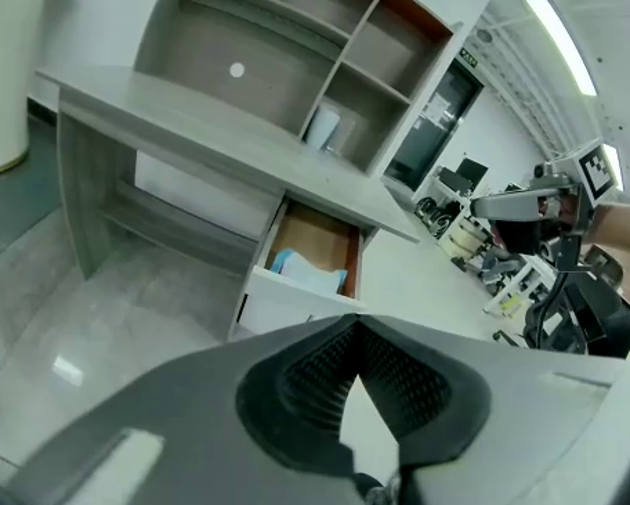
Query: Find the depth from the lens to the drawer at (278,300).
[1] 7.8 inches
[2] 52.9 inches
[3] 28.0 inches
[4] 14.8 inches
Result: [4]
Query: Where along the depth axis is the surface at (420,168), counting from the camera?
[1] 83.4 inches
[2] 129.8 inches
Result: [2]
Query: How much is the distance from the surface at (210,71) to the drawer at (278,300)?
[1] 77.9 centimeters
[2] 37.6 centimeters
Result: [1]
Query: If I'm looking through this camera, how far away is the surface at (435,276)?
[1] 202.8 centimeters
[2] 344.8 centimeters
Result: [1]
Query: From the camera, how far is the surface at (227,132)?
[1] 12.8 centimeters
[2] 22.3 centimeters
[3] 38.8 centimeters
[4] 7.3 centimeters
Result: [3]
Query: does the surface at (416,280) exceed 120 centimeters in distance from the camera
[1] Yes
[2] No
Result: [1]
